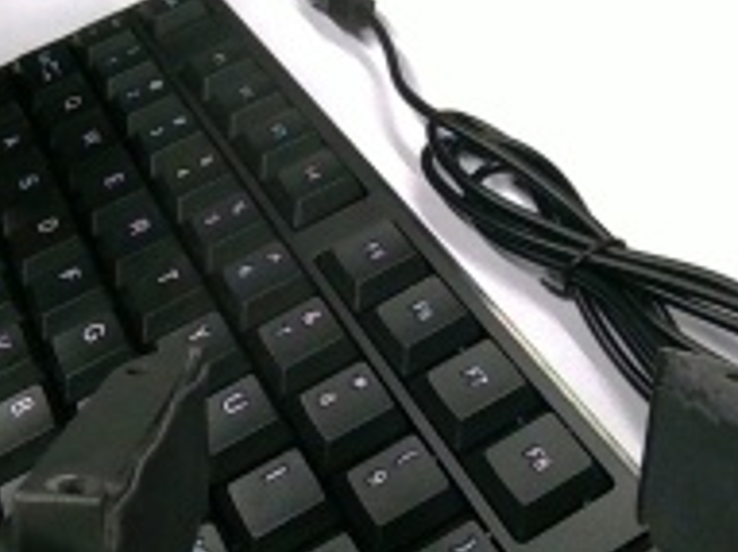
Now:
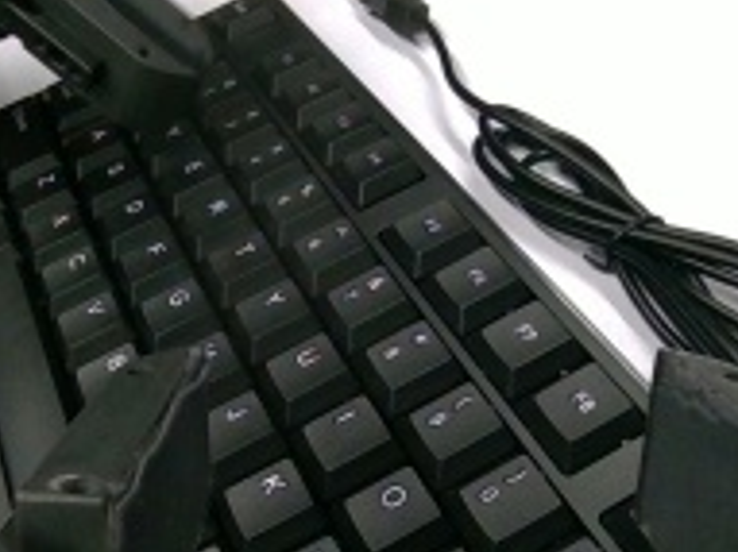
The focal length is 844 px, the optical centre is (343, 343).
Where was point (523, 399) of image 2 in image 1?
[472, 454]
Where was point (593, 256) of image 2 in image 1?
[549, 281]
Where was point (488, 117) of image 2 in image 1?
[437, 125]
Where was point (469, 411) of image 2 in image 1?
[413, 467]
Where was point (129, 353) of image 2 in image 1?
[36, 395]
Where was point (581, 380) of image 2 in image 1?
[535, 432]
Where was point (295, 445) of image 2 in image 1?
[222, 504]
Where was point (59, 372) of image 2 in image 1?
out of view
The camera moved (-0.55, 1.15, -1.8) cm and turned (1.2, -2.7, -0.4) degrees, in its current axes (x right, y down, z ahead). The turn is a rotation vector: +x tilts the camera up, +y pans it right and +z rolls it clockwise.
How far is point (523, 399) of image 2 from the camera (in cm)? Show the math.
Same point in image 1: (472, 454)
Lens distortion: small
Without the rotation = (472, 454) rotated by (-1.2, 2.7, 0.4) degrees = (513, 474)
Disparity in y = 474 − 399 = 75 px
Pixels from centre = 474 − 343 = 131 px
Depth = (focal length × move down − pixels from centre × move ahead) / disparity = (844 × 1.15 − 131 × (-1.8)) / 75 = (970.6 − (-235.8)) / 75 = 1206.4 / 75 = 16.1 cm
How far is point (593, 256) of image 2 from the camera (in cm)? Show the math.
Same point in image 1: (549, 281)
Lens distortion: small
Without the rotation = (549, 281) rotated by (-1.2, 2.7, 0.4) degrees = (592, 300)
Disparity in y = 300 − 256 = 44 px
Pixels from centre = 300 − 343 = -43 px
Depth = (focal length × move down − pixels from centre × move ahead) / disparity = (844 × 1.15 − (-43) × (-1.8)) / 44 = (970.6 − 77.4) / 44 = 893.2 / 44 = 20.3 cm
